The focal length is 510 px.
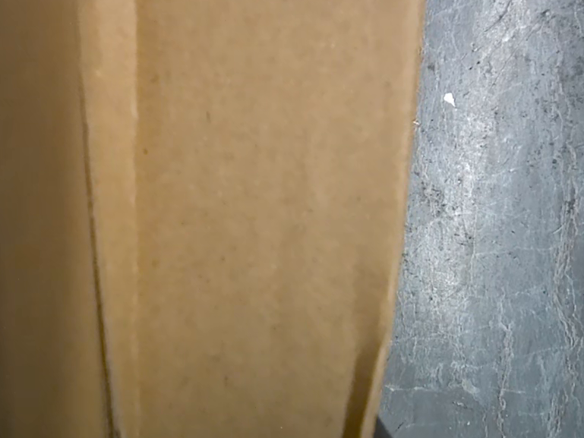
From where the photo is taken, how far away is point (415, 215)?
0.240 m

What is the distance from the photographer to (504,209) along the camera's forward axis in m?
0.242

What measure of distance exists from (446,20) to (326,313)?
18.1 cm

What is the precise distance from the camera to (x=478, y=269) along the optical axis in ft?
0.815

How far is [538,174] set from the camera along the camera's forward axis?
0.781 feet

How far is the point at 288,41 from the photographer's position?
0.062 m

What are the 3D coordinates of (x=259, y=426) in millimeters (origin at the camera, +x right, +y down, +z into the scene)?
(-5, 27, 77)

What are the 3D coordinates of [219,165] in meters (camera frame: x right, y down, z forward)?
(-0.010, -0.007, 0.066)

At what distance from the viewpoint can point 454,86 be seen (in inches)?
8.88

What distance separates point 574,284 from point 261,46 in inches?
9.23

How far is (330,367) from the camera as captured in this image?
7.6 centimetres

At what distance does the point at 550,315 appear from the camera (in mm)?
256

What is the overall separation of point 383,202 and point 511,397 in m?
0.229

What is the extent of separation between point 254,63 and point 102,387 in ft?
0.170

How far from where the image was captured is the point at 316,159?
0.221 feet

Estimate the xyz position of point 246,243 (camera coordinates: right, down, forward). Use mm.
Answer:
(-7, 3, 70)
